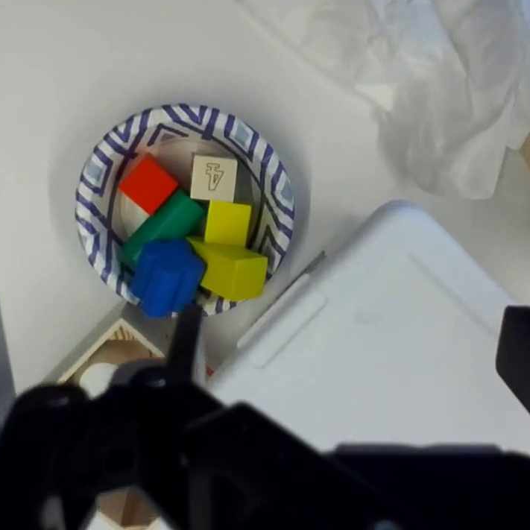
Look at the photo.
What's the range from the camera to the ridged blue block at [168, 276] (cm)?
38.4 cm
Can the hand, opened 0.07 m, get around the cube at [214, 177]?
yes
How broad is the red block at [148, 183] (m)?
0.034 m
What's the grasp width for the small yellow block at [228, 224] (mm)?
32 mm
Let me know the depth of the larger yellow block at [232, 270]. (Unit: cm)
38.8 cm
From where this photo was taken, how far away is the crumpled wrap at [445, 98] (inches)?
15.3 in
